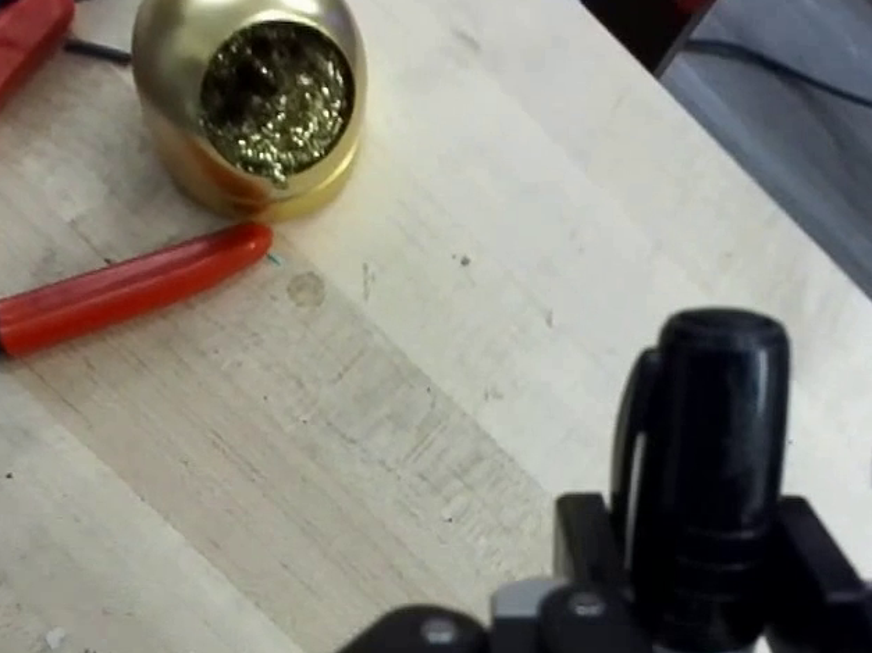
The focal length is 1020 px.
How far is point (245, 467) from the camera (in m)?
0.331
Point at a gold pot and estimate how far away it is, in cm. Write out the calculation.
Pixel: (246, 39)
Opposite edges: (138, 89), (363, 89)
Size in pixels = 363 − 138 = 225 px
Physical size ≈ 6.2 cm
Distance = focal length × physical size / size in pixels = 1020 × 6.2 / 225 = 28.1 cm
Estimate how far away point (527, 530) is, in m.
0.345
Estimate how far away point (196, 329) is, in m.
0.332
